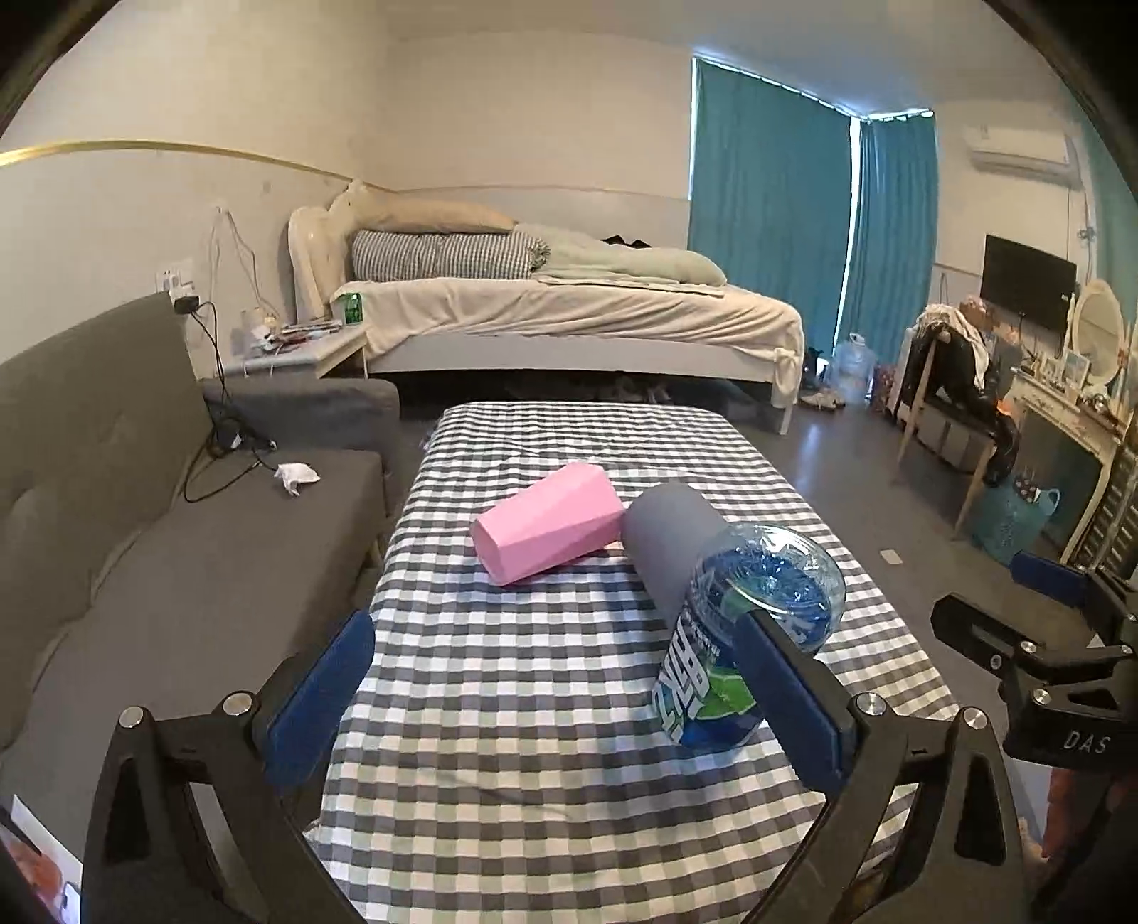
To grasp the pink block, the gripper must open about 5.7cm.
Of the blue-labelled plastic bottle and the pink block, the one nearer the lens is the blue-labelled plastic bottle.
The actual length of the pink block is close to 10.5cm.
